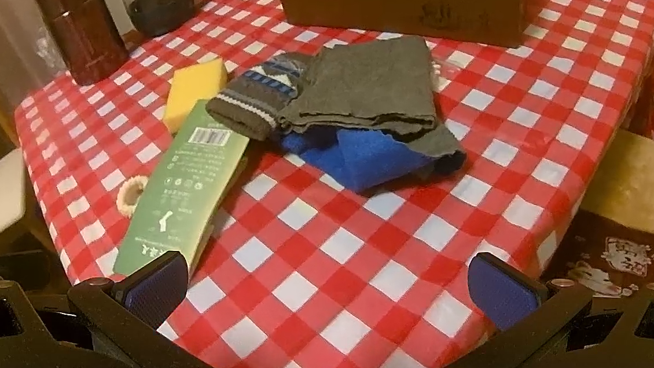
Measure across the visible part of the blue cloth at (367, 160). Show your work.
True size ≈ 15.5 cm
Edges: (297, 154), (456, 169)
Apparent size = √((456 - 297)² + (169 - 154)²) = 160 px
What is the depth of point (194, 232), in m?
0.36
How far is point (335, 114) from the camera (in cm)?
38.7
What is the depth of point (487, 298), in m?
0.12
